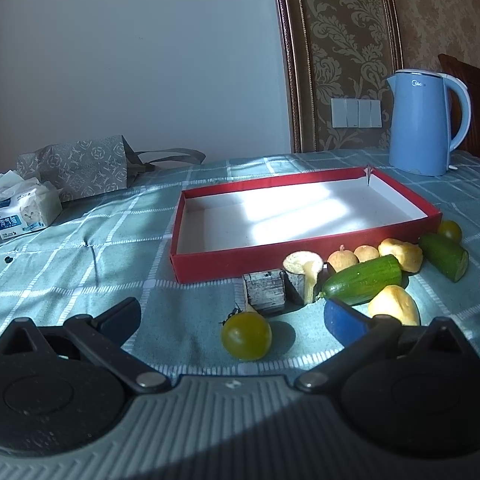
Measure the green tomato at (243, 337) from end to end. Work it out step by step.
True size ≈ 3.4 cm
Edges: (228, 353), (264, 317)
Size in the image = sqrt((264 - 228)^2 + (353 - 317)^2) = 51 px
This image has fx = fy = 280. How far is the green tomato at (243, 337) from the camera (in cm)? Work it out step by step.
Depth = focal length * true size / size in the image = 280 * 3.4 / 51 = 18.7 cm
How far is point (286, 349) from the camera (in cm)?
18.7
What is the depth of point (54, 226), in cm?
44.9
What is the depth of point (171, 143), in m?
0.803
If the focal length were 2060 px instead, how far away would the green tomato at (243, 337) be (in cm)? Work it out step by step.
Depth = focal length * true size / size in the image = 2060 * 3.4 / 51 = 137.3 cm
